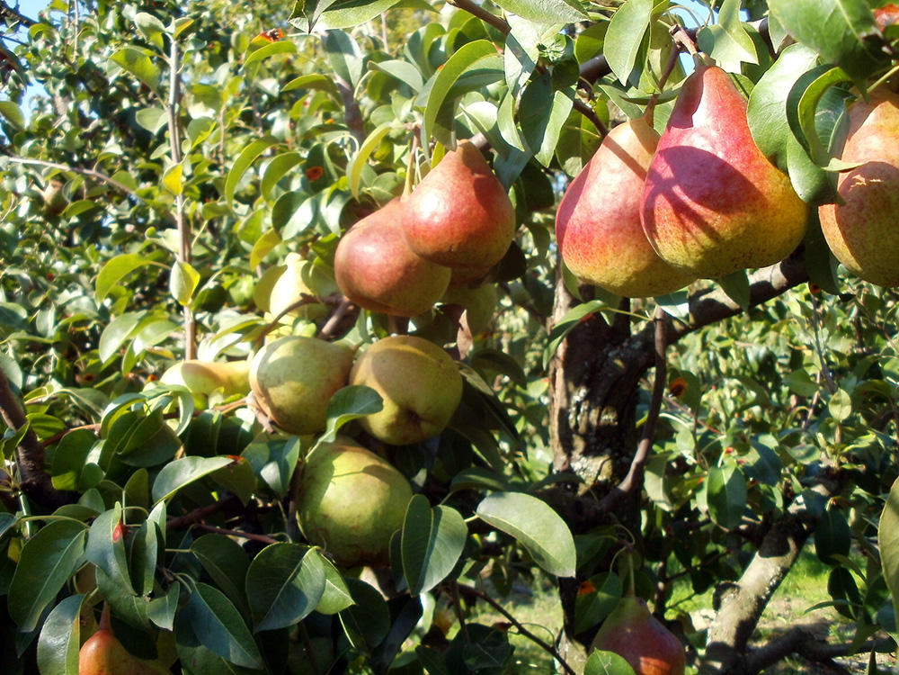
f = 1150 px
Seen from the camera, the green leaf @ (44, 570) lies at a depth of 0.639 meters.
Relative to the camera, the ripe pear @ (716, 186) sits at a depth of 0.531 meters.
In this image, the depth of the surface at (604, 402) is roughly 0.966 meters.
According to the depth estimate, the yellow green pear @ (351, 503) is 0.756 meters from the camera.
